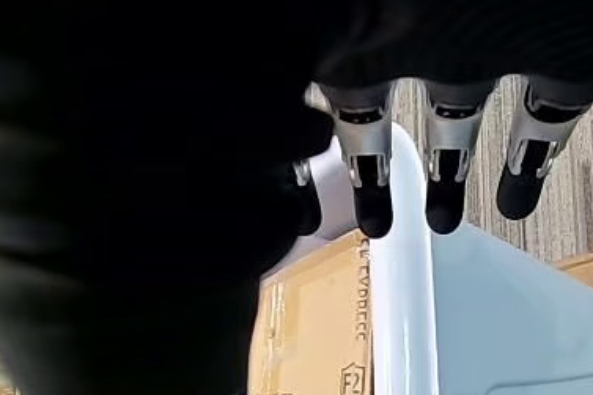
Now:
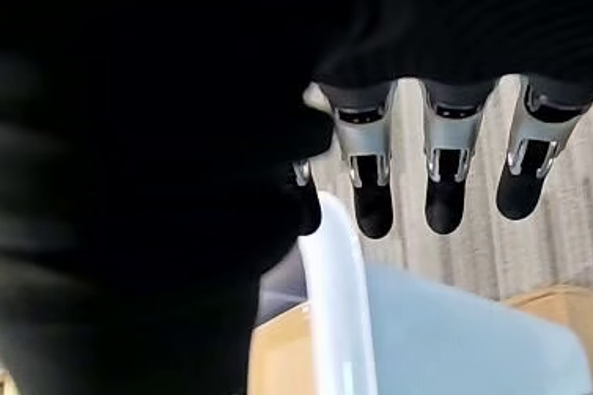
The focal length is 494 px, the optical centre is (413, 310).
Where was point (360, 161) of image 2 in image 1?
on the gripper
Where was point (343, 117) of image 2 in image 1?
on the gripper
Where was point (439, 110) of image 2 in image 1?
on the gripper
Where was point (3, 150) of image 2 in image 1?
on the gripper
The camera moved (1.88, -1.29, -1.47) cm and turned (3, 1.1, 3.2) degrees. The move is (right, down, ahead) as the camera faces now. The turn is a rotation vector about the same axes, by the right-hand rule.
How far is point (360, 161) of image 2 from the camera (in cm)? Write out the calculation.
In image 1: it moves with the camera, so can't triangulate
Estimated depth ≈ 15.3 cm
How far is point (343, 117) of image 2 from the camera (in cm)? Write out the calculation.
In image 1: it moves with the camera, so can't triangulate
Estimated depth ≈ 13.4 cm
